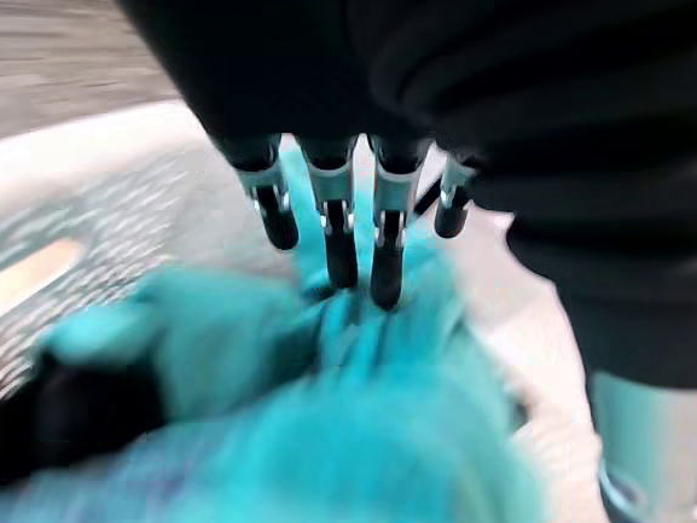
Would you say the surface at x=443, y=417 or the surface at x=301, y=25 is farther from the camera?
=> the surface at x=443, y=417
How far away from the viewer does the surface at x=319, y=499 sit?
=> 10.1 centimetres
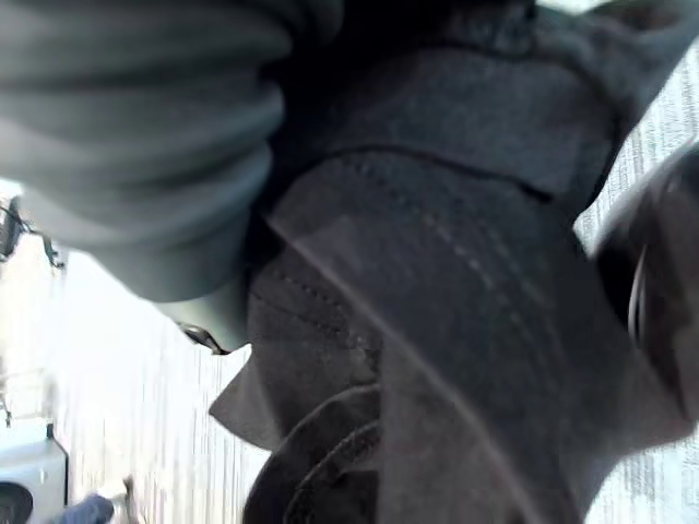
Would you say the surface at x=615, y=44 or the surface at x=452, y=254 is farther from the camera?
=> the surface at x=615, y=44
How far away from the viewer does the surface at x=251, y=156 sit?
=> 6.3 centimetres
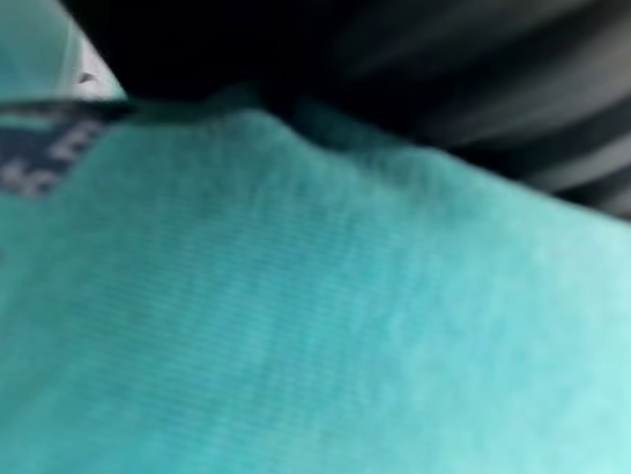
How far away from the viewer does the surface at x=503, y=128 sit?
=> 6.7 centimetres
